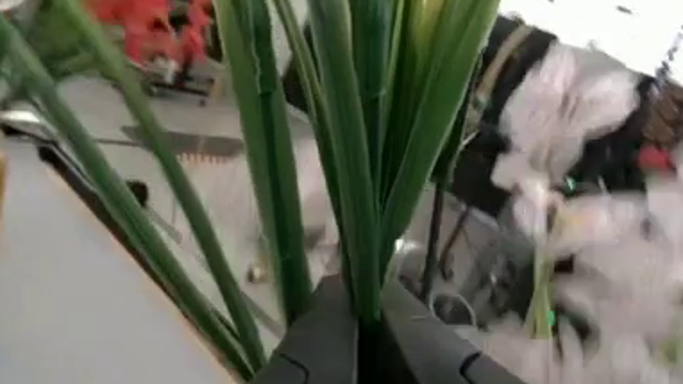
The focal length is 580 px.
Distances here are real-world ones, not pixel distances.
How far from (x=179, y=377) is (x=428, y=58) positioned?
0.432 meters

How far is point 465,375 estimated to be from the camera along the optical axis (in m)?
0.069

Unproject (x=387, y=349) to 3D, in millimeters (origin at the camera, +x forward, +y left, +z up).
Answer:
(82, -6, -22)

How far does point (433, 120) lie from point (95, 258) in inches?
21.51

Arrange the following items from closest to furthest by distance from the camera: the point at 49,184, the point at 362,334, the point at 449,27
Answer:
the point at 362,334 → the point at 449,27 → the point at 49,184

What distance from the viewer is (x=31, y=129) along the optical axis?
2.522ft

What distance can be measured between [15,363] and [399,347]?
419 mm

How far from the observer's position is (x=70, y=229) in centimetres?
60.5

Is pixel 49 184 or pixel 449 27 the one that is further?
pixel 49 184

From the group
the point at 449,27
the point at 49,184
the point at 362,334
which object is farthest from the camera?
the point at 49,184

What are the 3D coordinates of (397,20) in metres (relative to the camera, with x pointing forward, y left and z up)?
(0.103, -0.010, 0.030)

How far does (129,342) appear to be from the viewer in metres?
0.481

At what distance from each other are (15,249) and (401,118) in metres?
0.533

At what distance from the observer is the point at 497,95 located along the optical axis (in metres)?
3.032

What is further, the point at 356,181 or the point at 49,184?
the point at 49,184

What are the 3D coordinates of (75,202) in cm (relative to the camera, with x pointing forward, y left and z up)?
(66.4, 31.3, -1.3)

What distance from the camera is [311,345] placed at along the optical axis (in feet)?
0.246

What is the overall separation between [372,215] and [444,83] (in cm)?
2.7

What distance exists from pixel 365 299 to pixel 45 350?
41.9cm

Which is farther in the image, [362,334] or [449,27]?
[449,27]

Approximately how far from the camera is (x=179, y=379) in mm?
466

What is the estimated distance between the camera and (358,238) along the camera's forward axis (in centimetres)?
10.0

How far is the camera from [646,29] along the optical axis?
11.611ft
